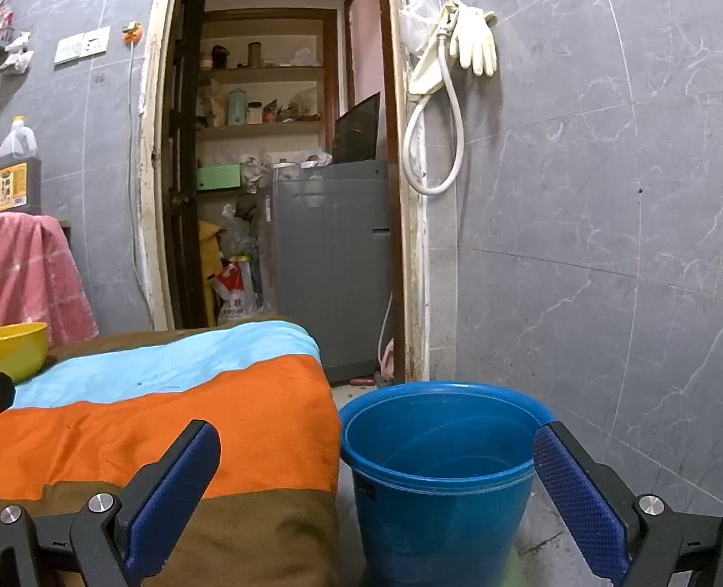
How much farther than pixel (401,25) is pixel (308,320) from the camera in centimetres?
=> 52 cm
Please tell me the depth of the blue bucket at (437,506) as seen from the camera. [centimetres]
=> 31 cm
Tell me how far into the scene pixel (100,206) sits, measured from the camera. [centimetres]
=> 76 cm
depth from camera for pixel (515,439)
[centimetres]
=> 45 cm
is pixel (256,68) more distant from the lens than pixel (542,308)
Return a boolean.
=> true
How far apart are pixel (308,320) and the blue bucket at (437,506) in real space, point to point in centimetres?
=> 112 cm
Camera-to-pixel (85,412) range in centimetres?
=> 27 cm
